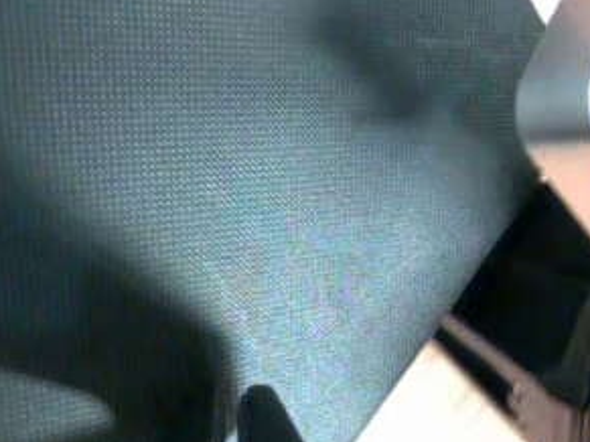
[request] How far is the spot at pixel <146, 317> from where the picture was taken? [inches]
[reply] 3.5 in
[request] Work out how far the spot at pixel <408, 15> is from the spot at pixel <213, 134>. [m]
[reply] 0.038 m
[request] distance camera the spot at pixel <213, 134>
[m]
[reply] 0.091 m
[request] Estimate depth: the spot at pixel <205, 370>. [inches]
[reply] 3.8 in
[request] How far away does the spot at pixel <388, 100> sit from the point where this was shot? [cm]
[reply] 10.6 cm
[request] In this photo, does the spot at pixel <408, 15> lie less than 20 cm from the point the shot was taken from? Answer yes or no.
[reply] yes
